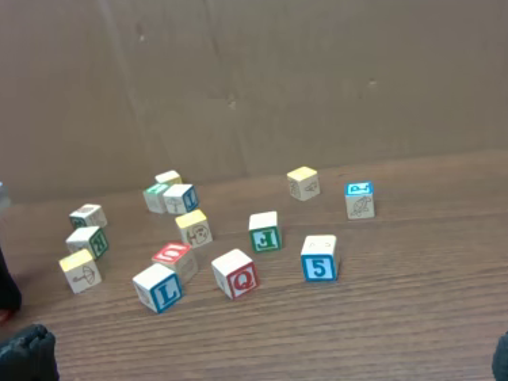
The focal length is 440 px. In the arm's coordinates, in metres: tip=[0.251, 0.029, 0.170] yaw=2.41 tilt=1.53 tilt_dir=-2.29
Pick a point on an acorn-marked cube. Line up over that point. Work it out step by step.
Acorn-marked cube: pixel (233, 267)
Going straight down, the gripper lands: below the image
Offset right in the image ≈ -0.079 m
Offset up in the image ≈ 0.254 m
Image right, in the arm's axes = (cos(yaw), sin(yaw)) = (cos(2.41), sin(2.41)) = (-0.744, 0.668)
Image up, in the arm's axes = (-sin(yaw), cos(yaw)) = (-0.668, -0.744)
Move = offset right · image right + offset up · image up = -0.079 · (-0.744, 0.668) + 0.254 · (-0.668, -0.744) = (-0.111, -0.242) m
Goal = tip + move = (0.251, 0.029) + (-0.111, -0.242) = (0.140, -0.213) m
Length of the move = √((-0.111)² + (-0.242)²) = 0.266 m
Lined up before moving (within 0.02 m)? 0.266 ≥ 0.02, so no
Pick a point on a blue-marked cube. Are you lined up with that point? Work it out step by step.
Blue-marked cube: pixel (321, 259)
Going straight down, the gripper lands: below the image
Offset right in the image ≈ 0.000 m
Offset up in the image ≈ 0.255 m
Image right, in the arm's axes = (cos(yaw), sin(yaw)) = (cos(2.41), sin(2.41)) = (-0.744, 0.668)
Image up, in the arm's axes = (-sin(yaw), cos(yaw)) = (-0.668, -0.744)
Move = offset right · image right + offset up · image up = 0.000 · (-0.744, 0.668) + 0.255 · (-0.668, -0.744) = (-0.170, -0.190) m
Goal = tip + move = (0.251, 0.029) + (-0.170, -0.190) = (0.081, -0.161) m
Length of the move = √((-0.170)² + (-0.190)²) = 0.255 m
Lined up (within 0.02 m)? 0.255 ≥ 0.02, so no
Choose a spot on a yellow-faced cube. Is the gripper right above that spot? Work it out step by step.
Yellow-faced cube: pixel (304, 179)
Going straight down, the gripper lands: below the image
Offset right in the image ≈ -0.011 m
Offset up in the image ≈ 0.420 m
Image right, in the arm's axes = (cos(yaw), sin(yaw)) = (cos(2.41), sin(2.41)) = (-0.744, 0.668)
Image up, in the arm's axes = (-sin(yaw), cos(yaw)) = (-0.668, -0.744)
Move = offset right · image right + offset up · image up = -0.011 · (-0.744, 0.668) + 0.420 · (-0.668, -0.744) = (-0.272, -0.320) m
Goal = tip + move = (0.251, 0.029) + (-0.272, -0.320) = (-0.021, -0.291) m
Length of the move = √((-0.272)² + (-0.320)²) = 0.420 m
Lined up (within 0.02 m)? 0.420 ≥ 0.02, so no
